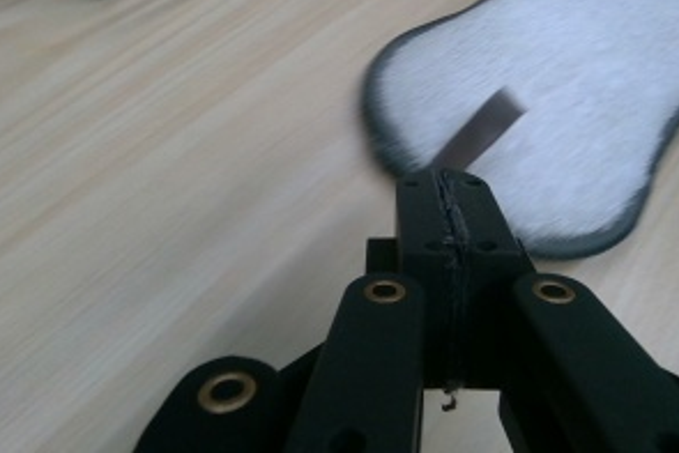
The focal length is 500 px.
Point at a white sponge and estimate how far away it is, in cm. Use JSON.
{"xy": [601, 35], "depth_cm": 19.6}
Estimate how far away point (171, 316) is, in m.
0.128
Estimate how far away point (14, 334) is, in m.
0.120
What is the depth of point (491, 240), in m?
0.081
